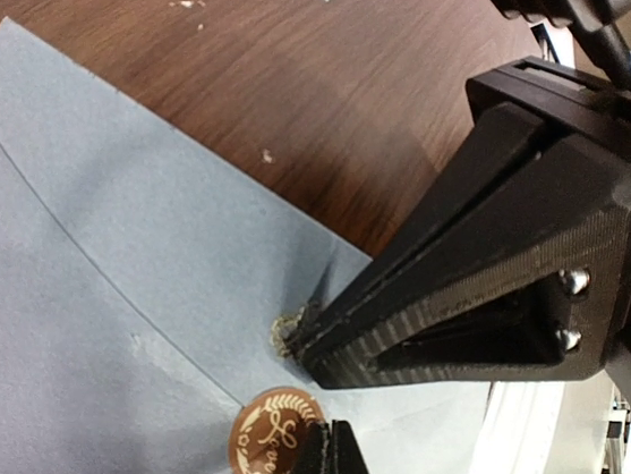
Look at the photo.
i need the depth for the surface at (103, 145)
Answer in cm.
Around 7.2cm.
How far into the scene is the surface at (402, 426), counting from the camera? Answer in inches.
Around 4.7in.
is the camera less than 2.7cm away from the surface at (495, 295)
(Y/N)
N.
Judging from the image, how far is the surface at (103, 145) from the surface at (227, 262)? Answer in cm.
Around 3.9cm.
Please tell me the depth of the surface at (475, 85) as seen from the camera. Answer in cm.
Around 9.8cm.
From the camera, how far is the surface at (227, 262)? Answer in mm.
Around 88mm.
